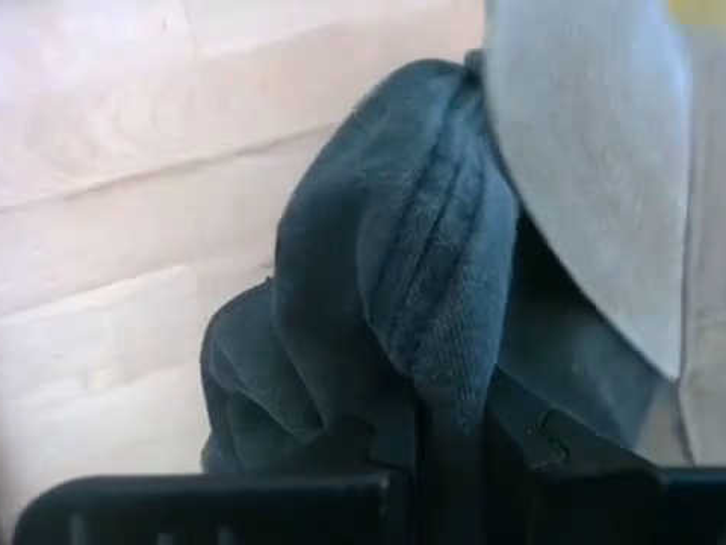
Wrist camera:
Prompt: So how far away from us is the spot at pixel 353,50 in this picture?
A: 26.5 centimeters
B: 43.2 centimeters
Response: A

Prompt: How much distance separates the camera from the spot at pixel 117,427?
A: 15.5 centimeters
B: 23.1 centimeters
C: 6.9 centimeters
D: 10.4 centimeters
Response: B

Prompt: Am I right that the spot at pixel 257,516 is closer to the camera than the spot at pixel 103,442, or not?
A: Yes
B: No
Response: A

Prompt: Relative to the camera, is the spot at pixel 469,380 nearer than the spot at pixel 70,324?
A: No
B: Yes
Response: B

